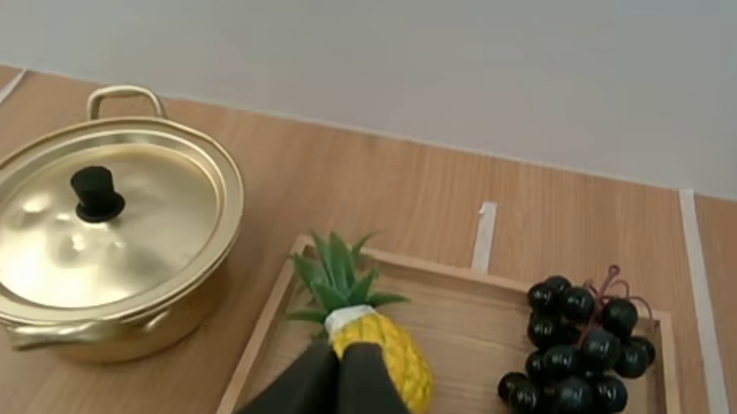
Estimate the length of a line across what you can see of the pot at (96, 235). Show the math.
Actual span ~ 16.8 cm
Edges: (20, 148), (197, 326)
Apparent span = sqrt((197 - 20)**2 + (326 - 148)**2) = 251 px
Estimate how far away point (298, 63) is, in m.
0.521
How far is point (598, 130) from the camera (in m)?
0.508
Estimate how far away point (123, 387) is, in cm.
37.9
